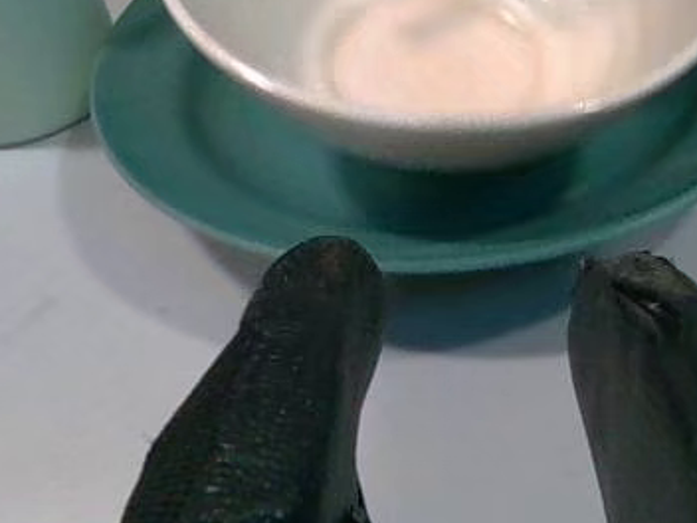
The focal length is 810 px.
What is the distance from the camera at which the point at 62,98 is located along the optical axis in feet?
0.943

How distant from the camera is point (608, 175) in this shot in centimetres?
23.1

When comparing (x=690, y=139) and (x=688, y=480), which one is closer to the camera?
(x=688, y=480)

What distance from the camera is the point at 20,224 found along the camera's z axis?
10.60 inches

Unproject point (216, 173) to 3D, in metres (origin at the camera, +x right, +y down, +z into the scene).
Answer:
(-0.039, -0.027, 0.246)

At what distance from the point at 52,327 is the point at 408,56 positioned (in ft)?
0.450

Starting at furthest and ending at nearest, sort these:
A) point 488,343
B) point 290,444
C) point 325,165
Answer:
point 325,165 > point 488,343 > point 290,444

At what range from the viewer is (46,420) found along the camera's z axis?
0.218 metres

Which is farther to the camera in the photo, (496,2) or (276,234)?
(496,2)

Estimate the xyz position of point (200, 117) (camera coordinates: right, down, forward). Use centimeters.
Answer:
(-4.8, -4.7, 26.6)

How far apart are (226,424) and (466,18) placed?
0.755 ft

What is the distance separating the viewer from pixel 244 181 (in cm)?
24.7

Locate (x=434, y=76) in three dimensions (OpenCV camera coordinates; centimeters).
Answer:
(2.8, -6.0, 25.9)

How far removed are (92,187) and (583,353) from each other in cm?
21.5

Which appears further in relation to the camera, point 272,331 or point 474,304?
point 474,304

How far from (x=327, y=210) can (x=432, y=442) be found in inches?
3.15

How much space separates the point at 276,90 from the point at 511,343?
0.085m

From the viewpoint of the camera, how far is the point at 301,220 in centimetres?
22.9

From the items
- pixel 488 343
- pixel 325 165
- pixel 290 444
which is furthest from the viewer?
pixel 325 165

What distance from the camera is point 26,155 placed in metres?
0.293

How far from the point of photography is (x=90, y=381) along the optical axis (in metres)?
0.223

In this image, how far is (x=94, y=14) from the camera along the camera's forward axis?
0.951ft
